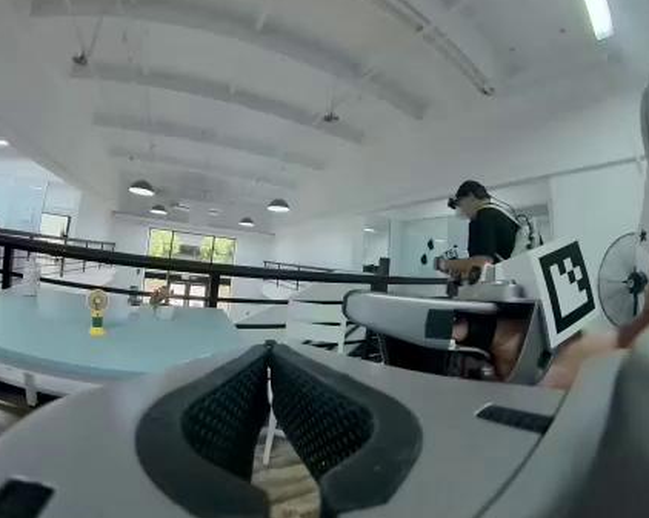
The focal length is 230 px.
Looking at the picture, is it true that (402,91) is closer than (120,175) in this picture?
Yes

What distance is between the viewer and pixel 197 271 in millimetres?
1273

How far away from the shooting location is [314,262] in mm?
5856

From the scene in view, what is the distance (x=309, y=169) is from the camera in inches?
221.97

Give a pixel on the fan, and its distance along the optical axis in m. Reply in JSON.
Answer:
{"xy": [97, 309], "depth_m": 0.534}

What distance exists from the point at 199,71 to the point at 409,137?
12.239ft

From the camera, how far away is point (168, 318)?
33.79 inches

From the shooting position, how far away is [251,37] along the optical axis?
179.3 cm

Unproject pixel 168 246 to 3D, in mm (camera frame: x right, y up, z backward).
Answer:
(-4293, 276, -5481)

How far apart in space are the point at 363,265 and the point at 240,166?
12.771 ft

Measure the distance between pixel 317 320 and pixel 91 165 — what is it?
5.568m

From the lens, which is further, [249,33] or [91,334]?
[249,33]

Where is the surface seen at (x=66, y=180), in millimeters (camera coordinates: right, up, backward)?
(-4540, 1349, -2393)

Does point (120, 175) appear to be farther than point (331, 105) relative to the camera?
Yes

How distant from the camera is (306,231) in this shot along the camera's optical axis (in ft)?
20.709

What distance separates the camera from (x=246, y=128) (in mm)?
3962

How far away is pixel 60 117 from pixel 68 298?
3.765 metres

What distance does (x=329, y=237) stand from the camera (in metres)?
5.653
